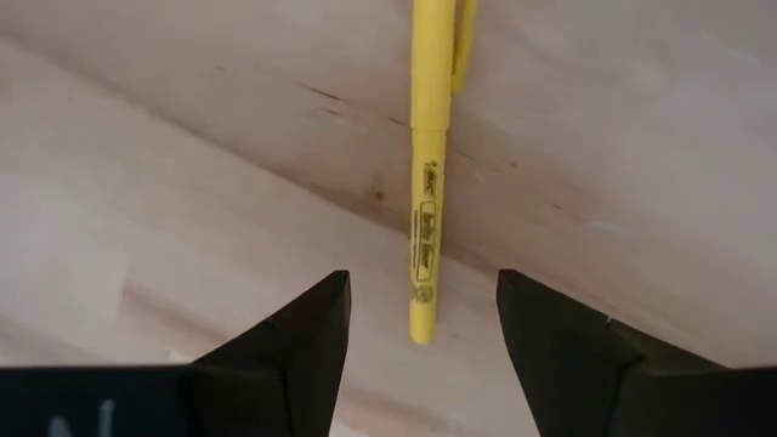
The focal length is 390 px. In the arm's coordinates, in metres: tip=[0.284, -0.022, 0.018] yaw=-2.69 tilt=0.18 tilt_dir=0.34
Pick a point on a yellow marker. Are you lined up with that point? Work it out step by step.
Yellow marker: pixel (424, 182)
Spot straight below the gripper: (434, 257)
Error right in the image ≈ -0.004 m
Error up in the image ≈ 0.025 m
Image right, in the arm's axes = (cos(yaw), sin(yaw)) = (cos(-2.69), sin(-2.69)) = (-0.900, -0.436)
Image up, in the arm's axes = (-sin(yaw), cos(yaw)) = (0.436, -0.900)
Move = error right · image right + error up · image up = -0.004 · (-0.900, -0.436) + 0.025 · (0.436, -0.900) = (0.015, -0.021) m
Goal = tip + move = (0.284, -0.022) + (0.015, -0.021) = (0.299, -0.043) m
Length of the move = √(0.015² + (-0.021)²) = 0.026 m
Lined up (within 0.02 m)? 0.026 ≥ 0.02, so no
